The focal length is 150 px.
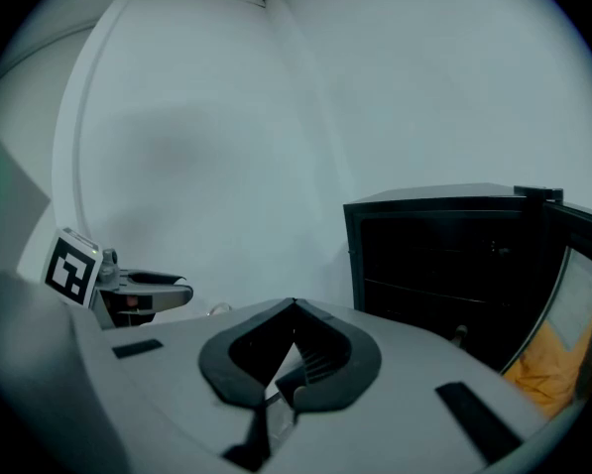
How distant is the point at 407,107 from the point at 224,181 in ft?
2.300

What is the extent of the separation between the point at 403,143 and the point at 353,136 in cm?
20.4

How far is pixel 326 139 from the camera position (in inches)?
23.19

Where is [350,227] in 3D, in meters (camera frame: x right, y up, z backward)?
(0.122, 0.020, -0.323)

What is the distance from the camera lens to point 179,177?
1.236 ft

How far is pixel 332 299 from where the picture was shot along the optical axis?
2.889 ft

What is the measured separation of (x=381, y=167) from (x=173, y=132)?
75.3cm

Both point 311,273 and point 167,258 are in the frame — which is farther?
point 311,273

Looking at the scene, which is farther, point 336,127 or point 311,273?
point 311,273

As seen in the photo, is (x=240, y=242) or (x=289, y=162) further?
(x=289, y=162)

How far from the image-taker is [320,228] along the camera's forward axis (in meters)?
0.771

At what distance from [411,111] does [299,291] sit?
0.878 metres

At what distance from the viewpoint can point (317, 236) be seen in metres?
0.761

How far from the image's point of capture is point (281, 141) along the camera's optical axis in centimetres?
58.9

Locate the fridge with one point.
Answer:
[447, 278]

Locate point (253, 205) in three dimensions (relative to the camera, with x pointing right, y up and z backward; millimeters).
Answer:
(-163, 118, -549)

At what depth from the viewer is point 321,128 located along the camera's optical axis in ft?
1.915

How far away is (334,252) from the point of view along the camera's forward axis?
766 millimetres
